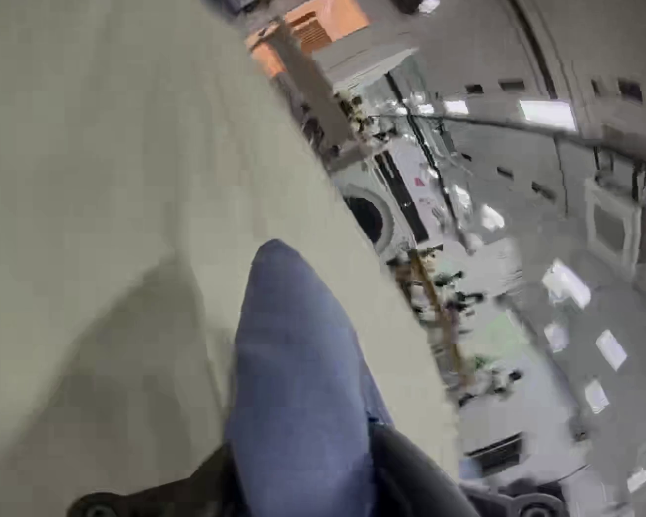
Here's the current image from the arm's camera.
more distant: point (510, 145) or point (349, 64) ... point (510, 145)
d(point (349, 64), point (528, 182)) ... 19.9 feet
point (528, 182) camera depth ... 22.3 feet
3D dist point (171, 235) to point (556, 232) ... 26.7 feet
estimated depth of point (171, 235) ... 0.5 feet
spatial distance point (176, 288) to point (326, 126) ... 4.8 feet
